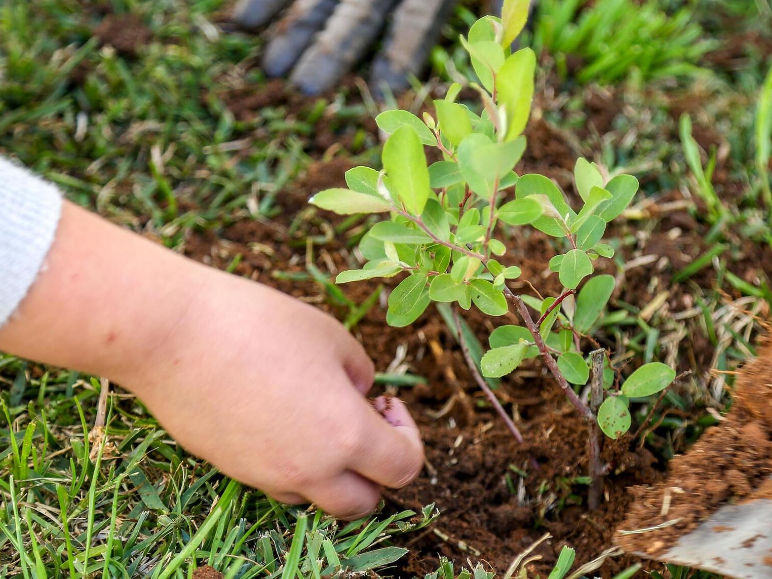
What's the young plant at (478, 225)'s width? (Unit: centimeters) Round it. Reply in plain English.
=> Close to 12 cm.
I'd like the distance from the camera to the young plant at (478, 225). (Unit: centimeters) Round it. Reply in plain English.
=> Close to 44 cm.
